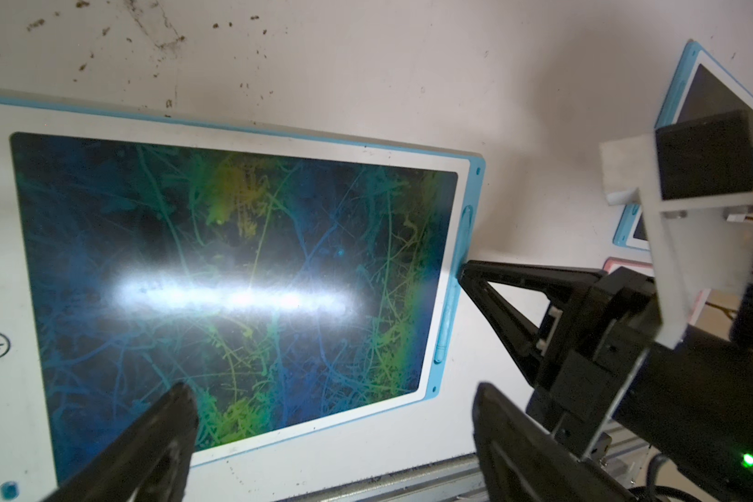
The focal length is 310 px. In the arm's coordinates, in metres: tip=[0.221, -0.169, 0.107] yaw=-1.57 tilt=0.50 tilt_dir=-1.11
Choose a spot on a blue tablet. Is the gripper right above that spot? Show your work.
Blue tablet: pixel (696, 81)
Going straight down, the gripper lands at: (262, 279)
Offset right in the picture ≈ 0.428 m
Offset up in the picture ≈ 0.122 m
Picture right, in the arm's axes = (cos(yaw), sin(yaw)) = (cos(-1.57), sin(-1.57)) = (0.001, -1.000)
Picture up, in the arm's axes = (-sin(yaw), cos(yaw)) = (1.000, 0.001)
Move = offset right · picture right + offset up · picture up = 0.428 · (0.001, -1.000) + 0.122 · (1.000, 0.001) = (0.122, -0.428) m
Target = tip + move = (0.221, -0.169) + (0.122, -0.428) = (0.343, -0.597) m
Distance to move = √(0.122² + (-0.428)²) = 0.445 m
Lined up (within 0.02 m)? 0.445 ≥ 0.02, so no
